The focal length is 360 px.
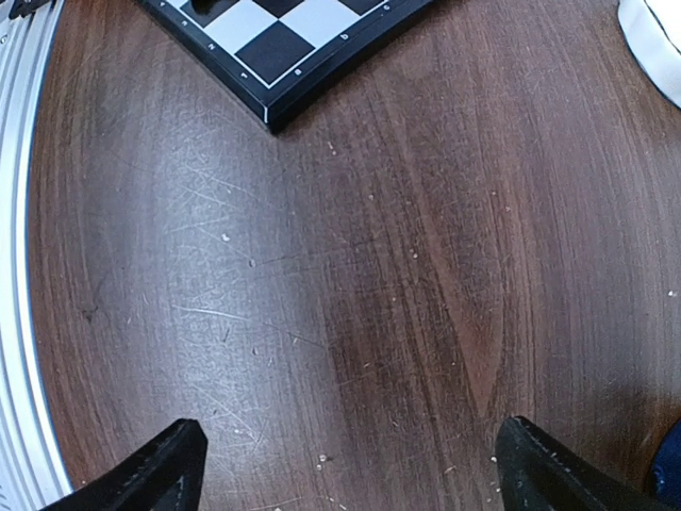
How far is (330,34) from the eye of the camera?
16.4cm

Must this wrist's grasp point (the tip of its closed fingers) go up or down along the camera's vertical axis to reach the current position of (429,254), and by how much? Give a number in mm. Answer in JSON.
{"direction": "up", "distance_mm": 53}

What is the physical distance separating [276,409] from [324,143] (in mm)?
135

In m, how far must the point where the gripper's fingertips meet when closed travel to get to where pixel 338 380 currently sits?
0.074

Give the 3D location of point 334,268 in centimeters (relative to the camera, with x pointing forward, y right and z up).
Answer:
(17.1, -0.5, -0.8)

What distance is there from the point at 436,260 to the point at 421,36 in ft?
0.423

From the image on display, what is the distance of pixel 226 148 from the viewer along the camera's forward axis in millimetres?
178

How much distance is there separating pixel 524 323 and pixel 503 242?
42 millimetres

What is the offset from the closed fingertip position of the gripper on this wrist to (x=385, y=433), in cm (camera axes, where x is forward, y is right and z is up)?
(7.1, 1.8, -3.5)

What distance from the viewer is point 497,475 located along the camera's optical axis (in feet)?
0.519

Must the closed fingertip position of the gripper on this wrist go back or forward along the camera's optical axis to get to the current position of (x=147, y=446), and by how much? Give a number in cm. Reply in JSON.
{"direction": "back", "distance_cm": 2.1}

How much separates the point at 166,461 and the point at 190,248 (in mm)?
119

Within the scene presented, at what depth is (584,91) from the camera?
17.5 centimetres

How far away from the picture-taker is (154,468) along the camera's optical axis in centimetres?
6.8

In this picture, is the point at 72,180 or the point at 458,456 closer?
the point at 458,456

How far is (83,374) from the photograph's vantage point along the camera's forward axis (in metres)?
0.170

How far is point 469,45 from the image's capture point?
17.9cm

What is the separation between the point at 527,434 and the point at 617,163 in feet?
0.585

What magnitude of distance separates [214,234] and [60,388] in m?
0.151

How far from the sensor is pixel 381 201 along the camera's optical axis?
0.567 feet

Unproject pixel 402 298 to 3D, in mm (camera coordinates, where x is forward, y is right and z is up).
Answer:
(168, 27, -22)

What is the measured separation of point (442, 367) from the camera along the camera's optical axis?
0.165 metres

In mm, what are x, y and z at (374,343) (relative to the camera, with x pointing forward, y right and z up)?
(167, 13, -43)
